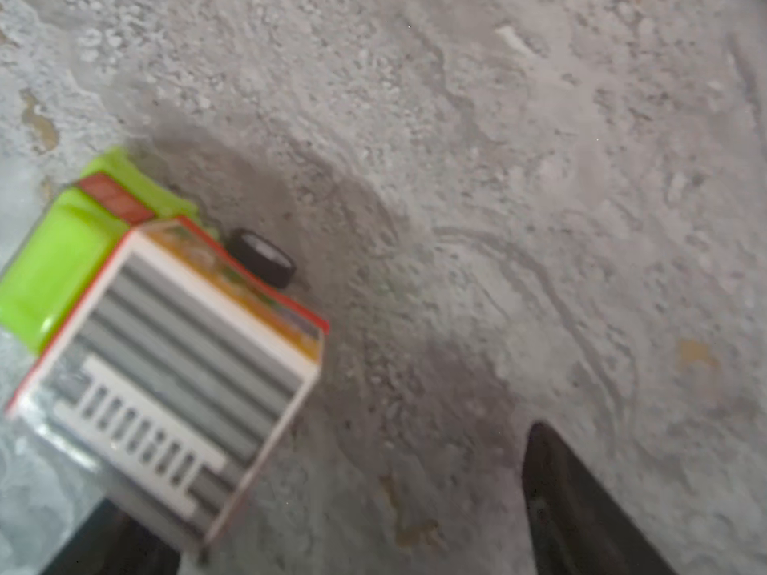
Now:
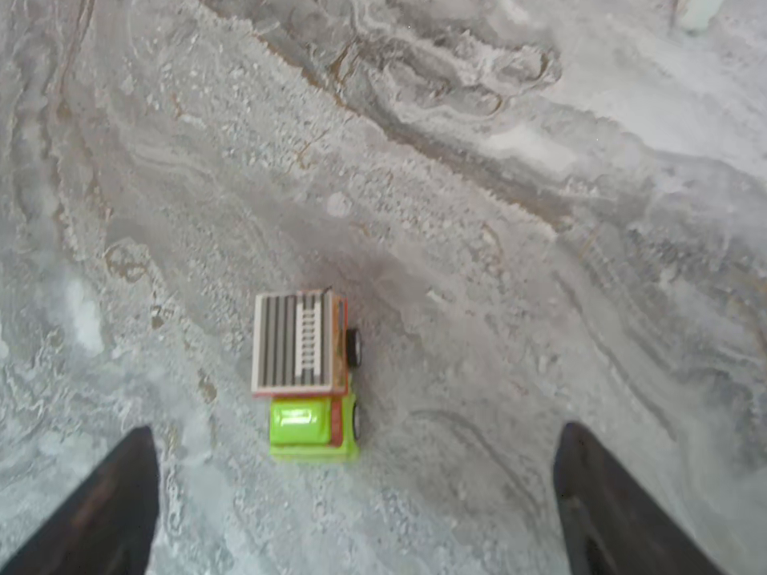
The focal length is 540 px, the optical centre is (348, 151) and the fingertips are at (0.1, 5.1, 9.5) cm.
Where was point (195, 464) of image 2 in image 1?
[7, 260]
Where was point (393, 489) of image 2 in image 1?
[383, 349]
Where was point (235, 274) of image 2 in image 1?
out of view
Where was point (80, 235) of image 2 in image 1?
out of view
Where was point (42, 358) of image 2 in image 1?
out of view
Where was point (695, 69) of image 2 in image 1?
out of view
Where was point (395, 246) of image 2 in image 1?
out of view
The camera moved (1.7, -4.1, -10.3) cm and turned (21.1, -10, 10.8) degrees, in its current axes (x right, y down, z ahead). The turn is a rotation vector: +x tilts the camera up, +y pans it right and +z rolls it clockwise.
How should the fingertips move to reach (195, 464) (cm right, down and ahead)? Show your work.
Same point in image 1: (7, 260)
Lens distortion: small, but non-square pixels can throw off triangulation
Estimated depth ~ 19.7 cm
Right of the camera ~ -5.6 cm
Down from the camera ~ 10.7 cm
Offset = (right, down, depth) - fingertips = (-5.6, 10.7, 19.7) - (0.1, 5.1, 9.5) = (-5.7, 5.6, 10.2) cm
Is that point where the fingertips would close? no
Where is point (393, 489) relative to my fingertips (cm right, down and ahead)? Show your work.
Same point in image 1: (383, 349)
Lens distortion: small
Without the rotation = (383, 349) rotated by (-21.1, 10, -10.8) degrees = (572, 613)
Parallax in x = 572 - 393 = 179 px
Pixels from centre = 572 - 348 = 224 px
Depth = (focal length * move right - pixels from centre * move ahead) / parallax = (540 * 1.7 - 224 * (-10.3)) / 179 = (918 - (-2307.2)) / 179 = 3225.2 / 179 = 18.0 cm
Right of the camera ~ 1.5 cm
Down from the camera ~ 10.5 cm
Offset = (right, down, depth) - fingertips = (1.5, 10.5, 18.0) - (0.1, 5.1, 9.5) = (1.4, 5.4, 8.5) cm
Is that point where the fingertips would close? no
